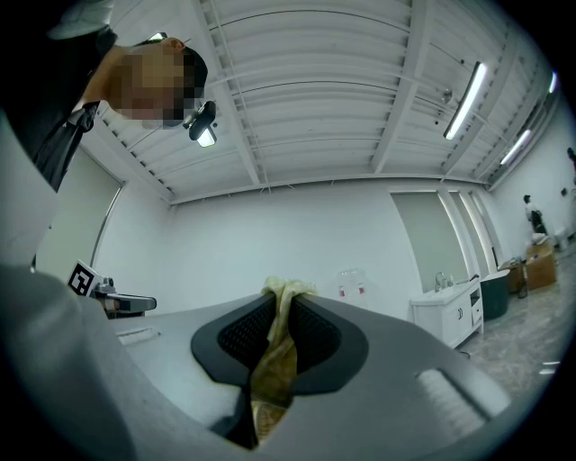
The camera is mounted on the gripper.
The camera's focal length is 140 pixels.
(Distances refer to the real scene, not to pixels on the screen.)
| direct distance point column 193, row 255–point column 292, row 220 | 1.62 meters |
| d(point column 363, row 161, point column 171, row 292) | 3.65 meters |
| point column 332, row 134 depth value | 1.51 meters |
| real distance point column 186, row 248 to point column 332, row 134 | 2.74 meters |
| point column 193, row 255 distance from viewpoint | 1.86 meters |
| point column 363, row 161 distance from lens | 1.89 meters |
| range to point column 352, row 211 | 1.85 meters |
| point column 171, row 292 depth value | 1.63 meters |
